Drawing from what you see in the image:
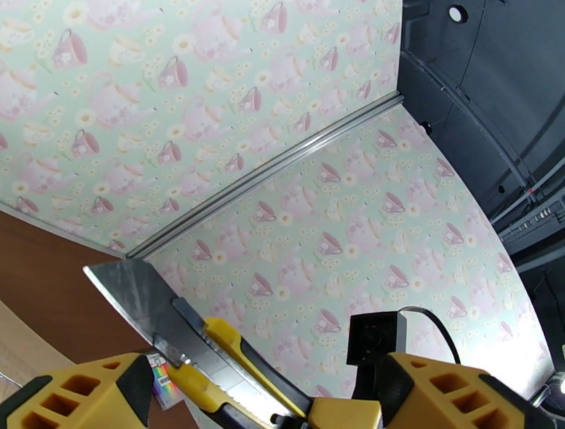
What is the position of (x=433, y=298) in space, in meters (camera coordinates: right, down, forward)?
(0.404, 0.184, 0.622)

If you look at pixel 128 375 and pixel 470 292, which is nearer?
pixel 128 375

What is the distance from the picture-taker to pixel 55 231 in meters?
0.53

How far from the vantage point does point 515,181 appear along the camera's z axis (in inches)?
86.18

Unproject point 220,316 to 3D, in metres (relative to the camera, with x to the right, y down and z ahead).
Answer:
(-0.120, 0.240, 0.734)

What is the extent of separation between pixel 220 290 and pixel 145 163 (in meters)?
0.37

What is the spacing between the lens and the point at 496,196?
8.448ft

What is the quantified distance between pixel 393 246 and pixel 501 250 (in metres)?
0.33

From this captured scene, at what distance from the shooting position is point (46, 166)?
1.380ft

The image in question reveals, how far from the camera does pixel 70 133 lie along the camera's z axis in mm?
405

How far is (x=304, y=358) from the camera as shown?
2.148 ft

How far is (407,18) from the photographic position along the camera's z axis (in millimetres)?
2228

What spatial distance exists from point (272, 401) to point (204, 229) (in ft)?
2.38

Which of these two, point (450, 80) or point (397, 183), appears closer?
point (397, 183)

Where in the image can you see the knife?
[212,345]

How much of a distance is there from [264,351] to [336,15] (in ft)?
2.53

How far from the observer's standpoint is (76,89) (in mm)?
348

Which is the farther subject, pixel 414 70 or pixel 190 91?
pixel 414 70
